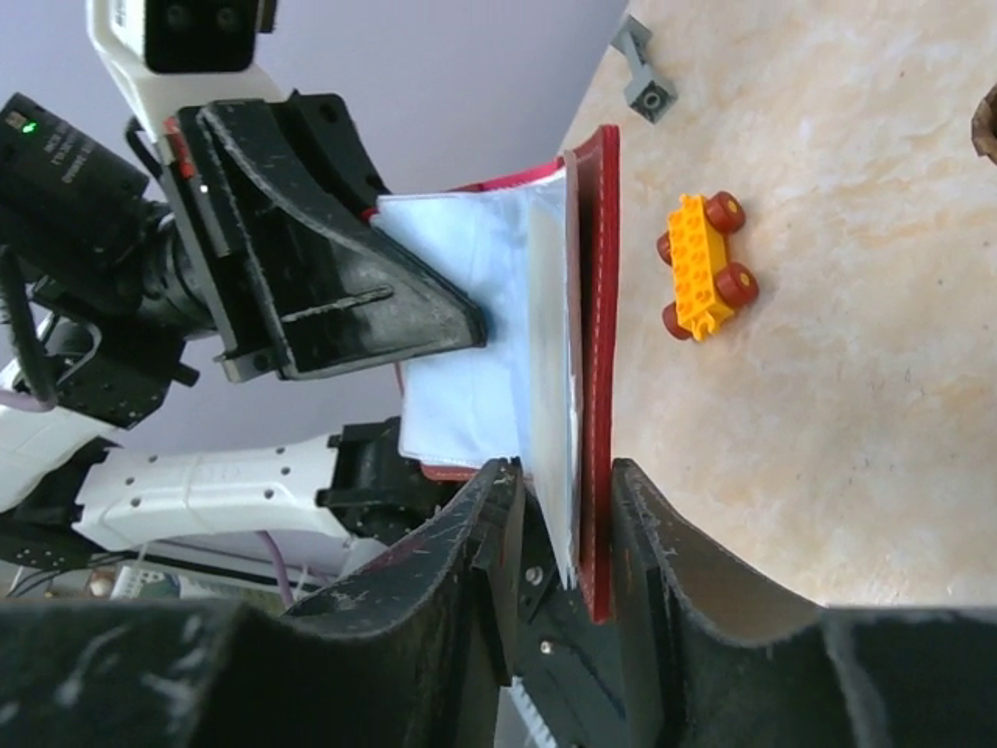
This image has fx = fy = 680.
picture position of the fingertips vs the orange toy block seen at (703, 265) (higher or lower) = lower
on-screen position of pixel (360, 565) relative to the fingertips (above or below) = below
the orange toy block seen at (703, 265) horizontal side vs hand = right
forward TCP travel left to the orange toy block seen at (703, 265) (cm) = 25.8
